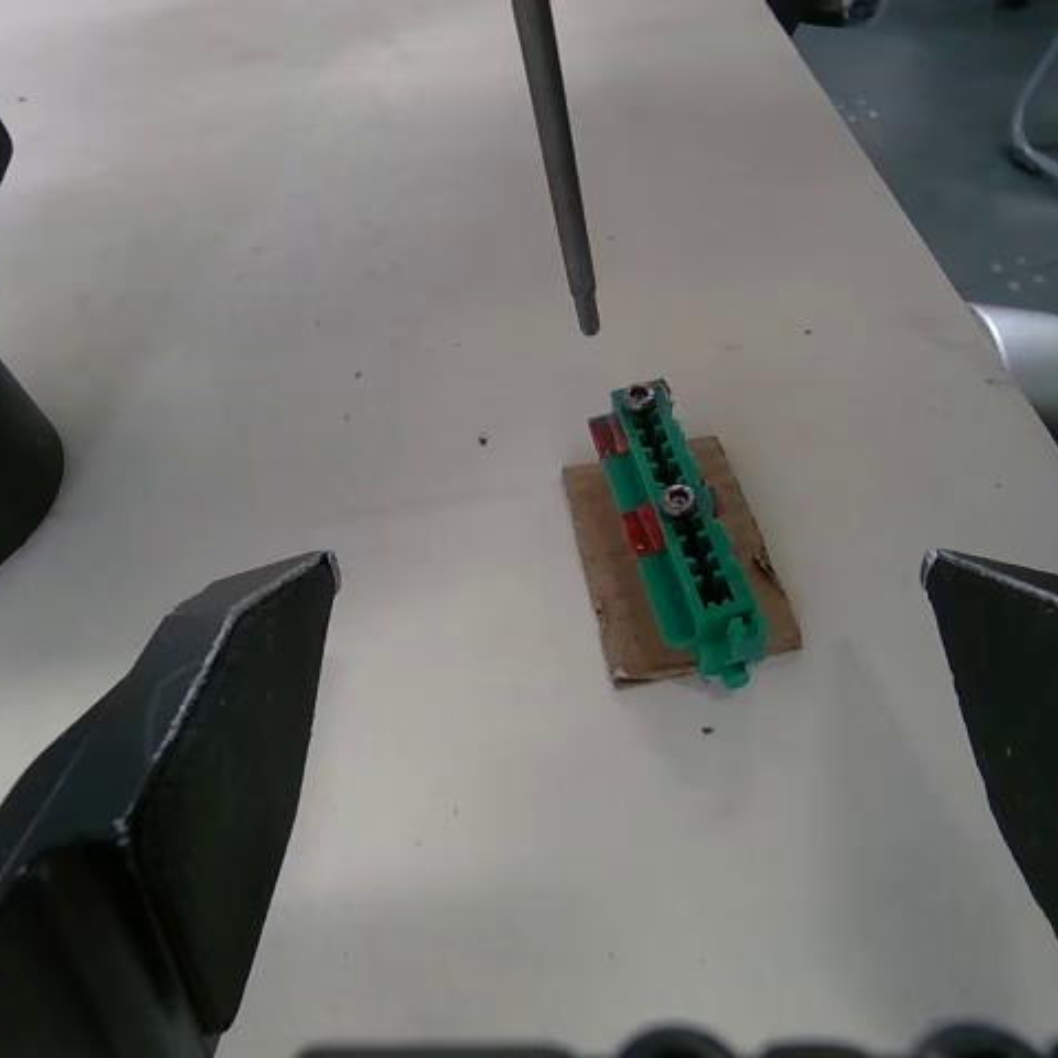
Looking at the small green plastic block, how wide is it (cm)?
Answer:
1.3 cm
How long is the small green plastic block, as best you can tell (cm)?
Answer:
5.0 cm
